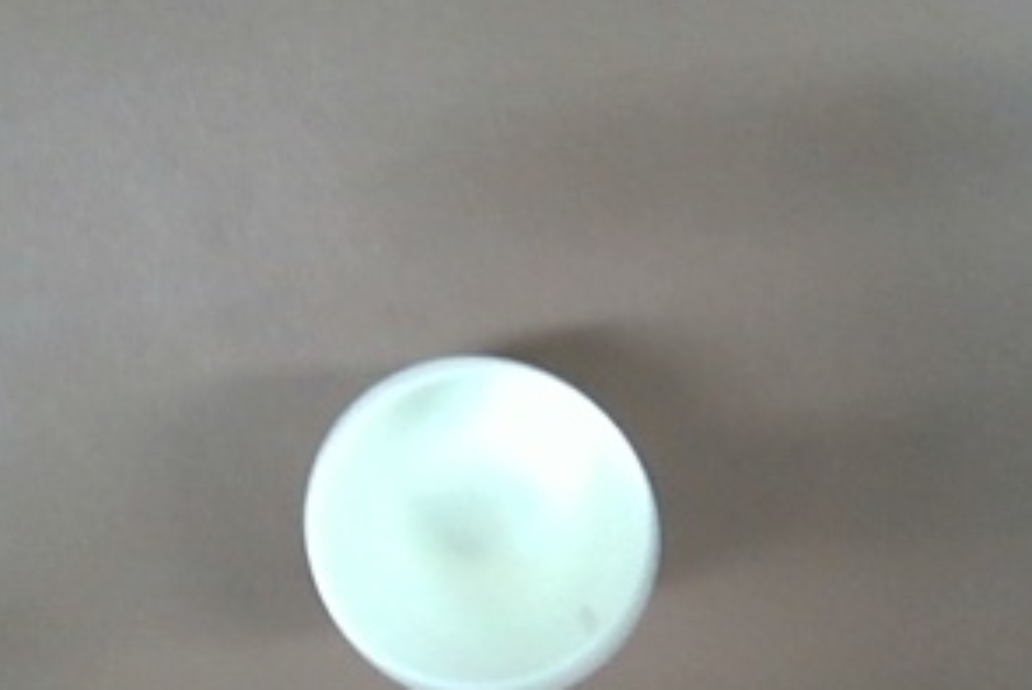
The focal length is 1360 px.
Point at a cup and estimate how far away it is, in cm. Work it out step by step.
Position in the image: (484, 523)
Opposite edges: (302, 532), (659, 532)
Apparent size = 659 − 302 = 357 px
Physical size ≈ 7.8 cm
Depth = focal length × physical size ÷ apparent size = 1360 × 7.8 ÷ 357 = 29.7 cm
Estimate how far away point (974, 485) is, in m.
0.38
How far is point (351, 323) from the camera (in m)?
0.37
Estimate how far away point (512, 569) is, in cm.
30.1
